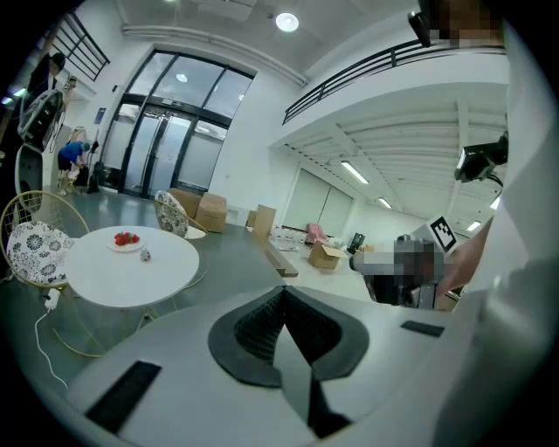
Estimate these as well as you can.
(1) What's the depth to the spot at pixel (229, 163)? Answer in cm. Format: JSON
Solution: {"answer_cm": 315.3}
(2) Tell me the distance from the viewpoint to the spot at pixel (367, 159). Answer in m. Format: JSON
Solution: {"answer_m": 2.458}
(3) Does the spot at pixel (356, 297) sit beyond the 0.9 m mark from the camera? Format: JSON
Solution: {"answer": true}
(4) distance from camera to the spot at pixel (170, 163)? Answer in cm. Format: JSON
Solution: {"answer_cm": 269.0}
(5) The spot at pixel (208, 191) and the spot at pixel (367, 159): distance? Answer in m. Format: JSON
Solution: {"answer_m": 3.878}
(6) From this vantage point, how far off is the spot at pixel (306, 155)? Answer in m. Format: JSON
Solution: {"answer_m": 3.977}
